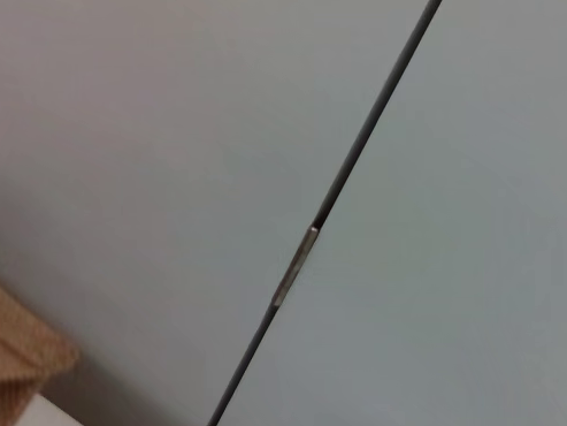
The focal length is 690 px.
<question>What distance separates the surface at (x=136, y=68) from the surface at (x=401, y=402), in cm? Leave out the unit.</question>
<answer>18</answer>
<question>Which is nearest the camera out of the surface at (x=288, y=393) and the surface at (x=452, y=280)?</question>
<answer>surface at (x=452, y=280)</answer>
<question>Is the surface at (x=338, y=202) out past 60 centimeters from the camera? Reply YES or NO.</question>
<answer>NO.</answer>
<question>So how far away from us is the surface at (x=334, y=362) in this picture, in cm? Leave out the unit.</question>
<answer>31</answer>
